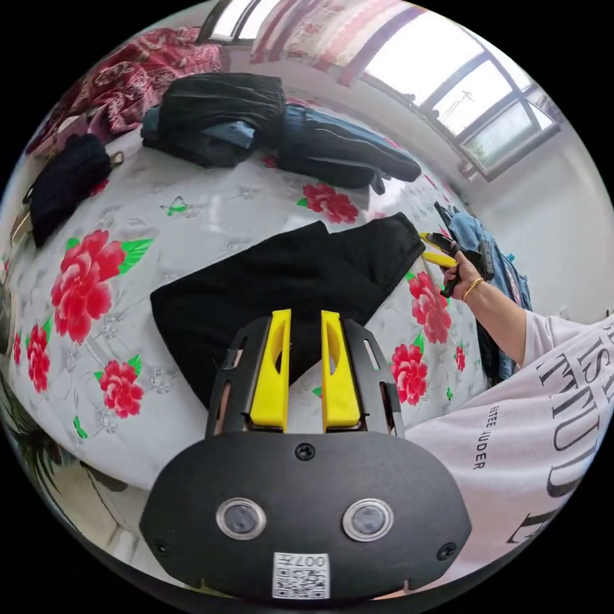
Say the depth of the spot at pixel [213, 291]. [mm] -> Roughly 202 mm from the viewpoint.
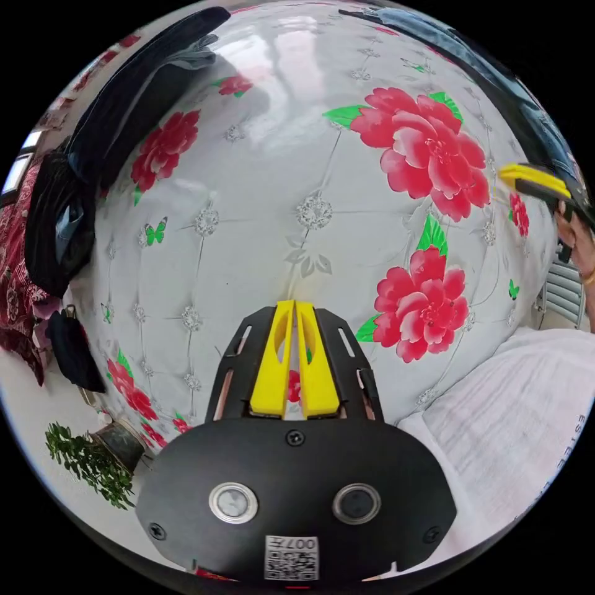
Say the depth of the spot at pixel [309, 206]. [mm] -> Roughly 120 mm from the viewpoint.
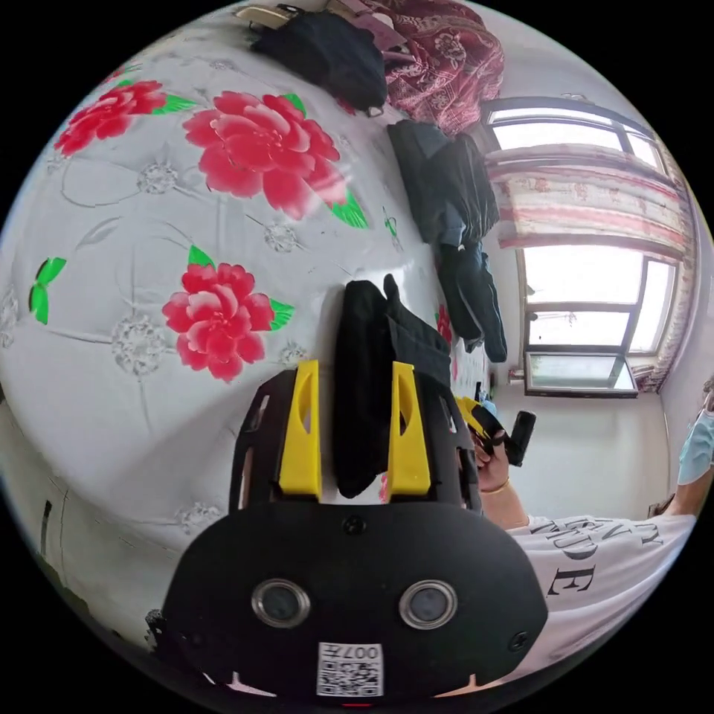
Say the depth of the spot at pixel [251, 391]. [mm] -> Roughly 134 mm from the viewpoint.
